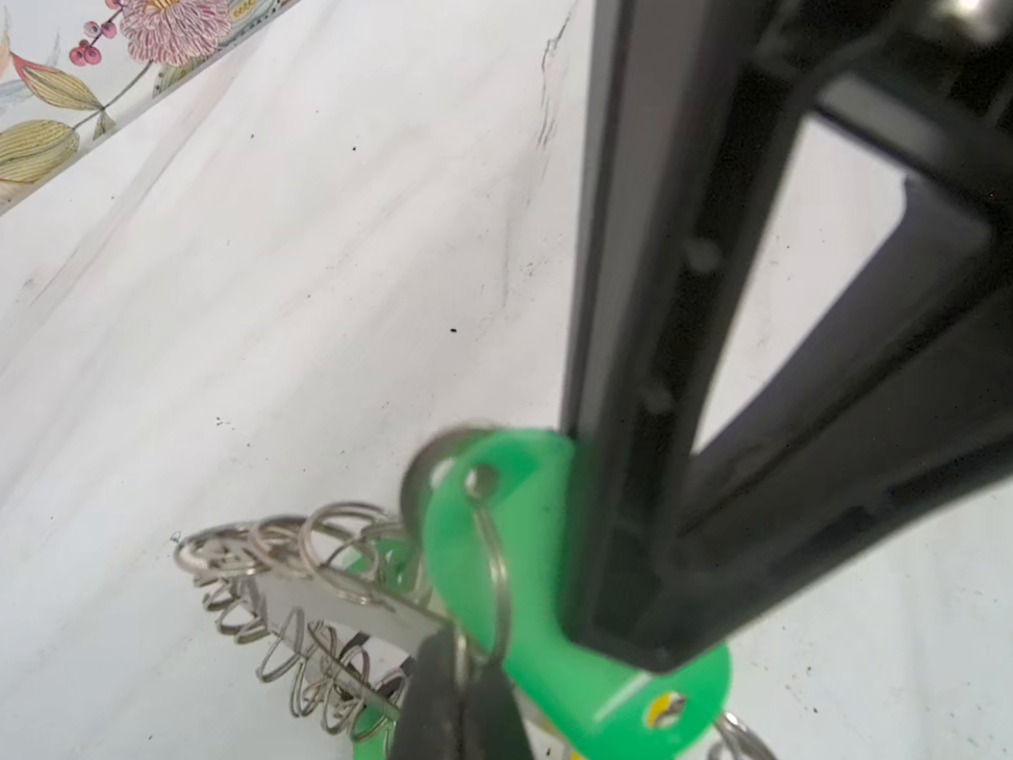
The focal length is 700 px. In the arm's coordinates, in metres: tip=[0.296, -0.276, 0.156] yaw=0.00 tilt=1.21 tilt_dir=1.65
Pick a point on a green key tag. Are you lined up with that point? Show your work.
Green key tag: at (627, 716)
Going straight down, the gripper lands at: (453, 685)
Error right in the image ≈ 0.022 m
Error up in the image ≈ -0.005 m
Image right, in the arm's axes = (cos(yaw), sin(yaw)) = (cos(0.00), sin(0.00)) = (1.000, 0.000)
Image up, in the arm's axes = (-sin(yaw), cos(yaw)) = (0.000, 1.000)
Move = error right × image right + error up × image up = 0.022 × (1.000, 0.000) + (-0.005) × (0.000, 1.000) = (0.022, -0.005) m
Goal = tip + move = (0.296, -0.276) + (0.022, -0.005) = (0.318, -0.281) m
Length of the move = √(0.022² + (-0.005)²) = 0.023 m
Lined up (within 0.02 m)? 0.023 ≥ 0.02, so no
